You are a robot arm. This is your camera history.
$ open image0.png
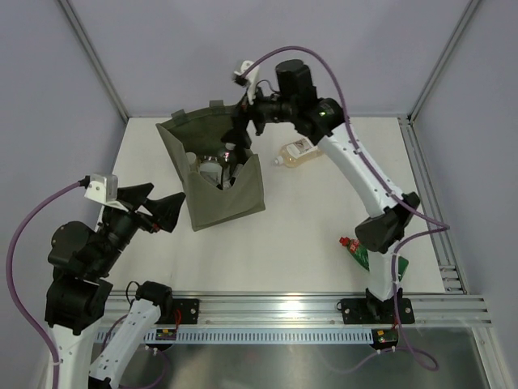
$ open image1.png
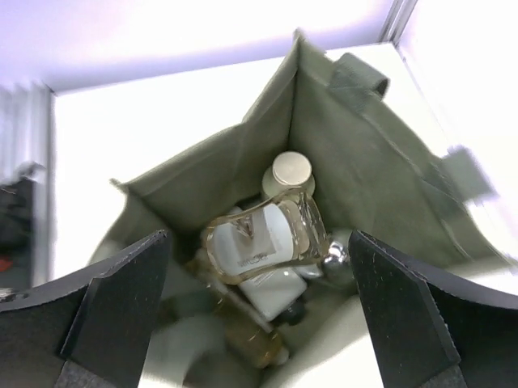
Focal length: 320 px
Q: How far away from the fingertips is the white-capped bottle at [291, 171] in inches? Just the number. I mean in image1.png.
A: 10.5
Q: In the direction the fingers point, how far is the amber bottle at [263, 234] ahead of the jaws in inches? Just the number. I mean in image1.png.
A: 5.1
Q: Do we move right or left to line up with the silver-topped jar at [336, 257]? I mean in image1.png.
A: right
